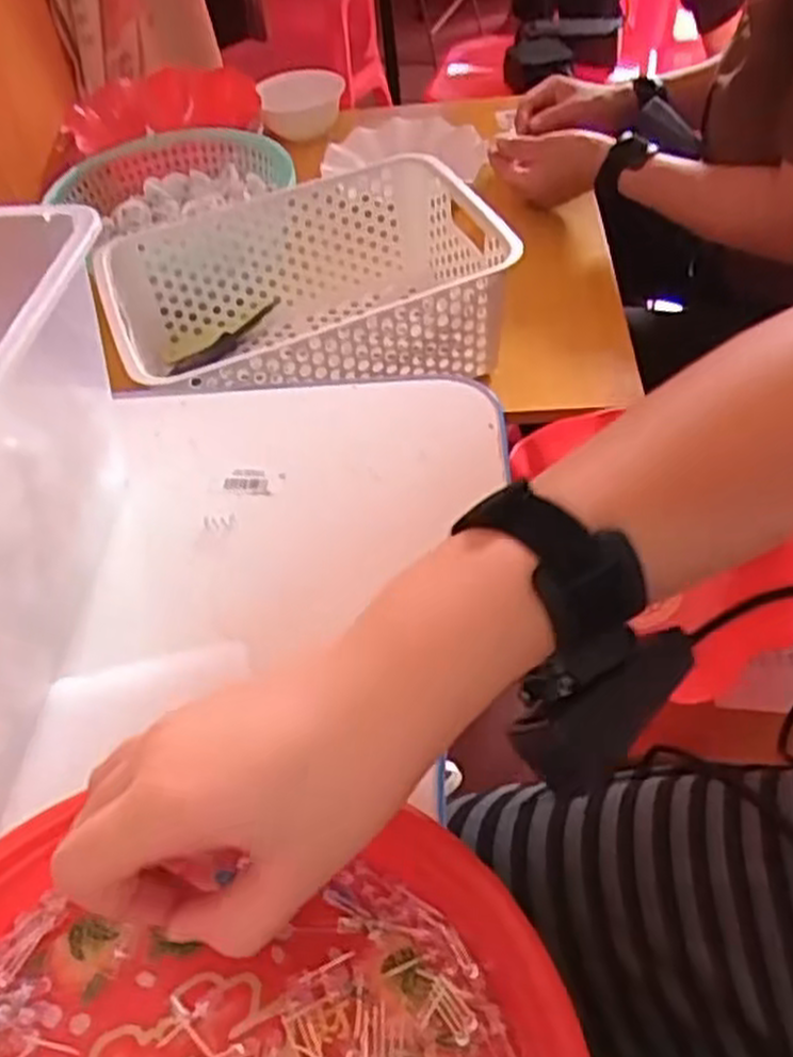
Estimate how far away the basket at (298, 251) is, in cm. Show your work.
Edge pixels: (94, 280), (523, 256)
Physical span ≈ 35.9 cm
Span in the image = √((523 − 94)² + (280 − 256)²) = 430 px
Focal length ≈ 850 px
Depth = focal length × physical span ÷ span in the image = 850 × 35.9 ÷ 430 = 71.0 cm
